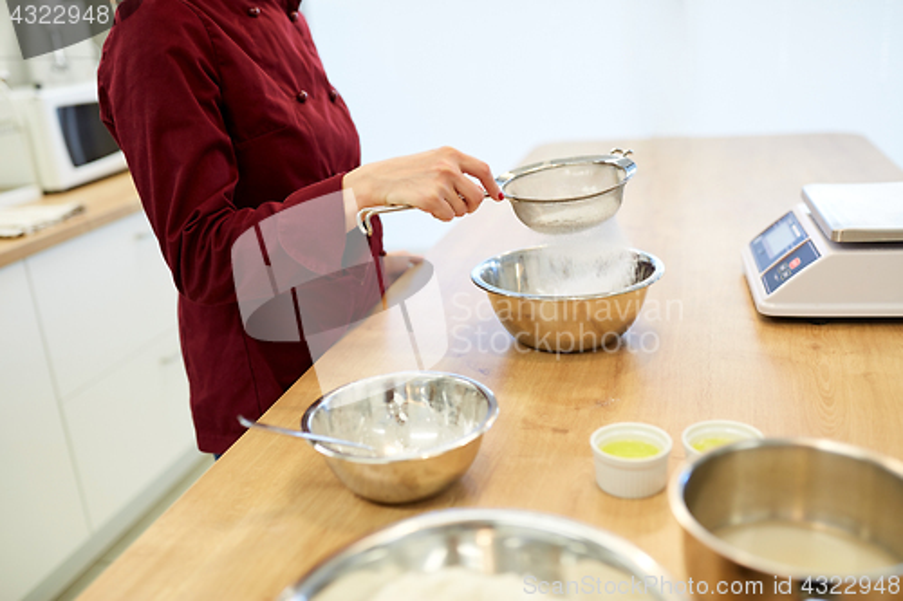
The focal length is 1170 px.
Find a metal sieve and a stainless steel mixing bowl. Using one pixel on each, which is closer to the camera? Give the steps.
Metal sieve: at (557, 192), depth ≈ 137.4 cm
Stainless steel mixing bowl: at (403, 432), depth ≈ 110.7 cm
Compare the depths: 110.7 < 137.4
Closer to the camera: stainless steel mixing bowl
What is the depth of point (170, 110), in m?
1.196
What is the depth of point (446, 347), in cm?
132.2
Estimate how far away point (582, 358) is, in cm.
126.8
